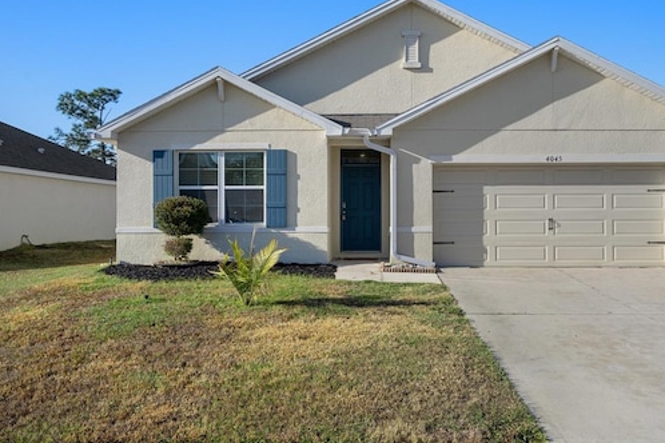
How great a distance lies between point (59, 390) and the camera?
14.4 feet

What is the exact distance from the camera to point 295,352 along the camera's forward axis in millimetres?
5045

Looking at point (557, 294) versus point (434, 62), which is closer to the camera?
point (557, 294)

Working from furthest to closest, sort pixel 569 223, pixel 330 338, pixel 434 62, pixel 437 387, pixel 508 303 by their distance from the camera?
pixel 434 62, pixel 569 223, pixel 508 303, pixel 330 338, pixel 437 387

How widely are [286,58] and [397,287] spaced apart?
7.05 m

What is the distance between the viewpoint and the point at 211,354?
5.13 m

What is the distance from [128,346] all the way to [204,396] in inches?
70.3

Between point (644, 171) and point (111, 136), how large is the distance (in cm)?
1147

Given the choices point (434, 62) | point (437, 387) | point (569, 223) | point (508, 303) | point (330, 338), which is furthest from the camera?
point (434, 62)

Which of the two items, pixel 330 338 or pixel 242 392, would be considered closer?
pixel 242 392

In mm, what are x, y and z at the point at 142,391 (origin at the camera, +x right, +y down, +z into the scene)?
(-1560, 1400, 4270)

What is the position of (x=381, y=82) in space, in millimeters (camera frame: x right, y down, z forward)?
(1244, -3551, 12401)

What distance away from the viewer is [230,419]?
3718mm

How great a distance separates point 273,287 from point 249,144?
3722mm

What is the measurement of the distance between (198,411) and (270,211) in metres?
6.98

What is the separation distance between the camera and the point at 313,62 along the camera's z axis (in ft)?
41.4

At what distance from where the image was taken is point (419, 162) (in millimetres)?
10404

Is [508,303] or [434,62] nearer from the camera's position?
[508,303]

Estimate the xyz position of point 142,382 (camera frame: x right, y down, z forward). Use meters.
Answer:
(-1.63, 1.39, 4.47)

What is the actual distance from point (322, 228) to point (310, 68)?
4549 millimetres

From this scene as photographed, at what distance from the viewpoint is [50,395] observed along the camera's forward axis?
14.1ft

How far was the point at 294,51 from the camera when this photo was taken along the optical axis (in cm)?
1240

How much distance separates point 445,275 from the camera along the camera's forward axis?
9.63m
